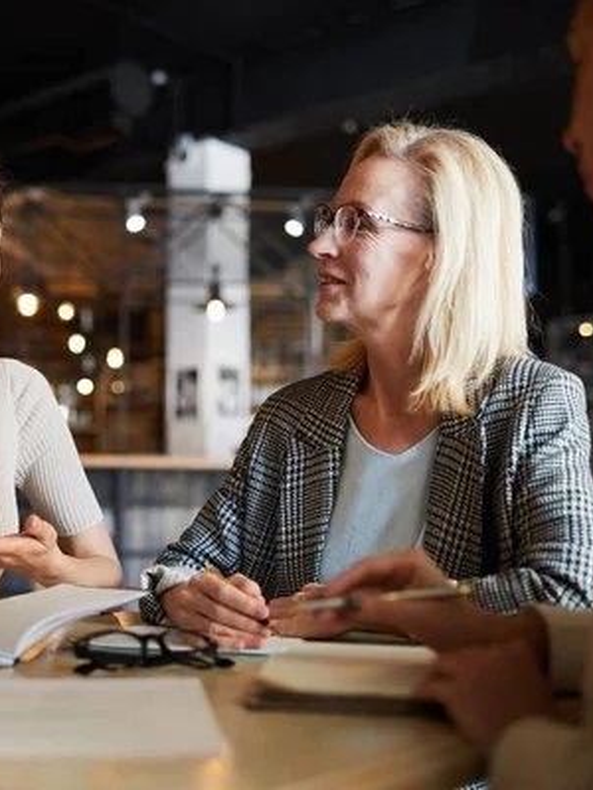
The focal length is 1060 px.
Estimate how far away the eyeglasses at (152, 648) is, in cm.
124.3
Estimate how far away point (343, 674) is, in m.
0.97
